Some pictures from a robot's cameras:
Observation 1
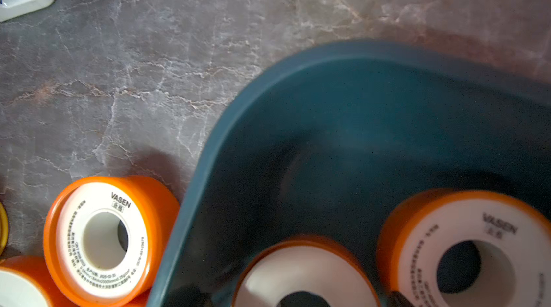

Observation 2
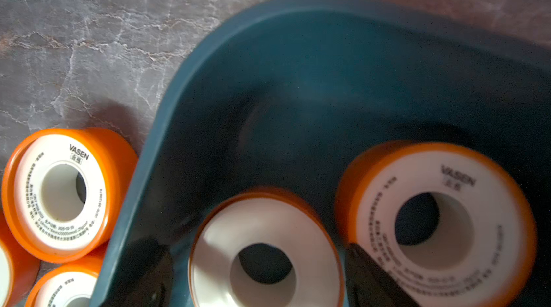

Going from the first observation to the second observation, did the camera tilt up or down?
down
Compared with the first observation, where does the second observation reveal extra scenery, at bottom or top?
bottom
